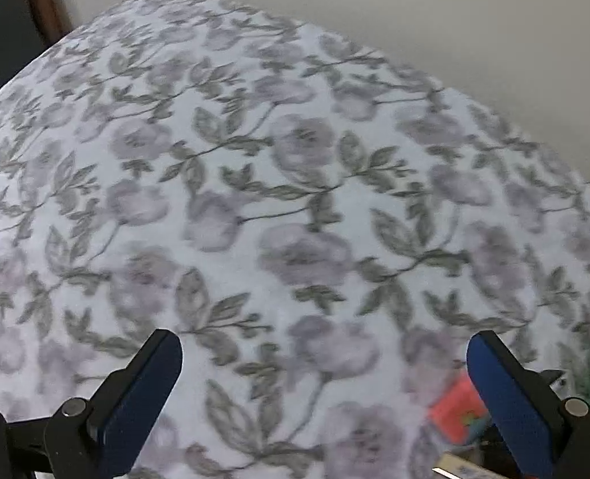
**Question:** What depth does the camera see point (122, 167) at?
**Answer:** 319 mm from the camera.

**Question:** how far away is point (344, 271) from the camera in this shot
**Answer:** That's 273 mm.

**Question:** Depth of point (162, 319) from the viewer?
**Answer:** About 254 mm from the camera.

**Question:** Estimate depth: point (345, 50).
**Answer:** Close to 404 mm.

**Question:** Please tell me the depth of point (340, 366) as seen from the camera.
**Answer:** Somewhere near 241 mm.

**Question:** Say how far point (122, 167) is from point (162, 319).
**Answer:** Roughly 164 mm in a straight line.

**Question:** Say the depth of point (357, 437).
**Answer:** 217 mm.

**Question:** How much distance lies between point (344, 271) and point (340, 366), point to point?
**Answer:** ~75 mm

